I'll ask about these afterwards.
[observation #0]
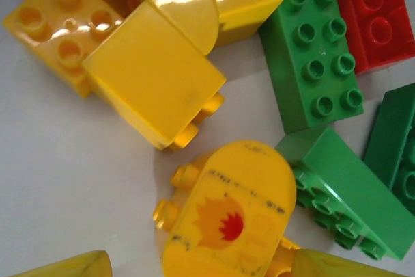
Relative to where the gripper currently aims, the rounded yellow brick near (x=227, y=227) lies 0.9 cm to the right and 1.2 cm up.
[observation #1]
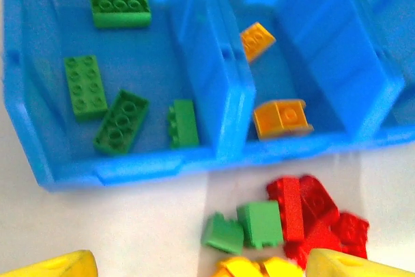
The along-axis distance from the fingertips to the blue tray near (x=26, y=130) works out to 9.1 cm.
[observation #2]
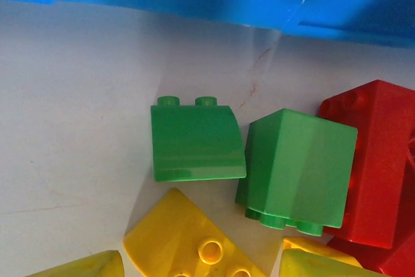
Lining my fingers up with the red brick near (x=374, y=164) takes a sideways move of 6.6 cm to the right.
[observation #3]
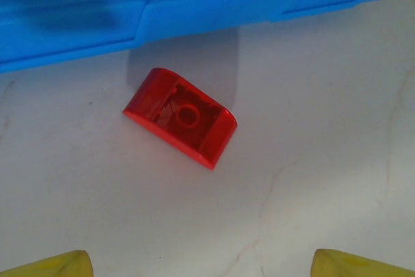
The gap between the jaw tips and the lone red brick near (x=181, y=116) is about 8.1 cm.
